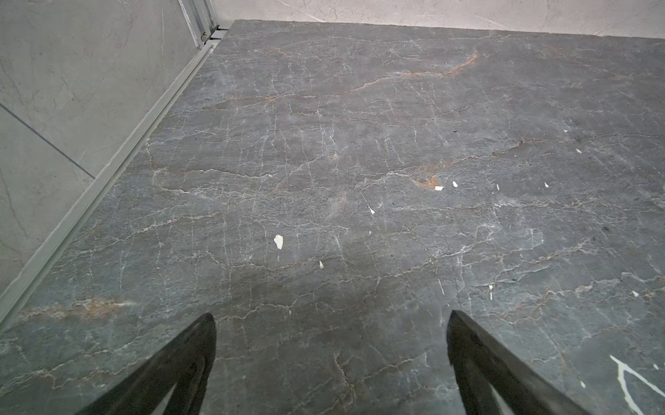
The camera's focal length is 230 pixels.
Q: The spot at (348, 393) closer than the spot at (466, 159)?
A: yes
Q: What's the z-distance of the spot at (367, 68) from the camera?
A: roughly 29 cm
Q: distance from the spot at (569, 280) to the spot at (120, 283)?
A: roughly 29 cm
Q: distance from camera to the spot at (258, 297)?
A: roughly 15 cm
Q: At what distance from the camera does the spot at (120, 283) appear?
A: roughly 15 cm
